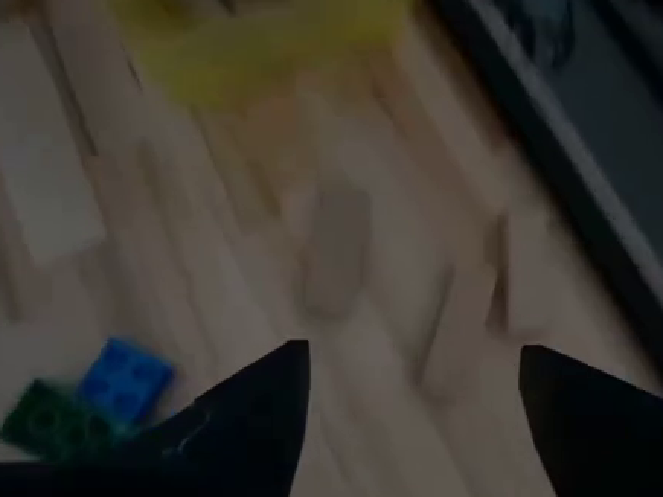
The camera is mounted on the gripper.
Relative to the small green studded brick seen at 52,427, the gripper is on the right.
The small blue brick seen at 127,380 is offset from the small green studded brick seen at 52,427, in the camera's directions, by 0.031 m to the right, 0.020 m up and 0.011 m forward.
To line up with the gripper, the block seen at 343,212 should be shifted sideways, as seen in the image, to the right.
Vertical direction of the block seen at 343,212 from the small green studded brick seen at 52,427 in the frame: up
